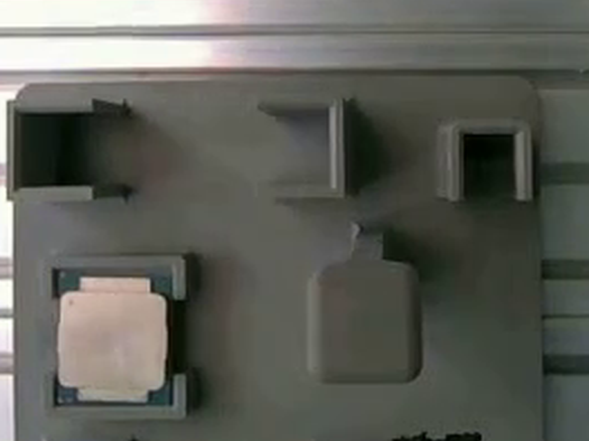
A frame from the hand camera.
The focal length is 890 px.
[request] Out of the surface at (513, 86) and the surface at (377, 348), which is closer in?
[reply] surface at (377, 348)
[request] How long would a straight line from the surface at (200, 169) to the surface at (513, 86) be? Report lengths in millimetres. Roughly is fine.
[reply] 134
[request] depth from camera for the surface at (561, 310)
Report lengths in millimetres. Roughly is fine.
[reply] 369
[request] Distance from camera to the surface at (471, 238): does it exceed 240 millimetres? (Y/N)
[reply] Y
